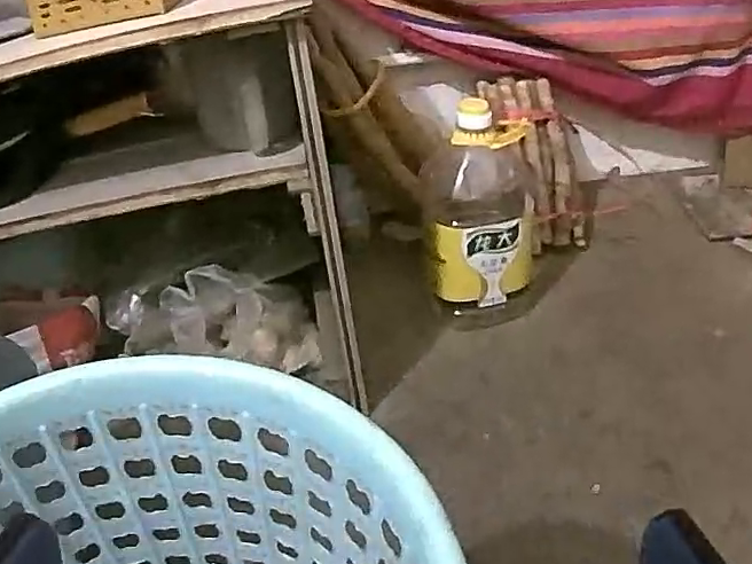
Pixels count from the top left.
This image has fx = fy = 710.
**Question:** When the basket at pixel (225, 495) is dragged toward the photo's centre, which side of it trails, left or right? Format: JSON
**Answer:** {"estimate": "left"}

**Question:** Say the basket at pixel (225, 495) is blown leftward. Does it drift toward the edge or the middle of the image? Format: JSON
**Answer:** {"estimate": "the edge"}

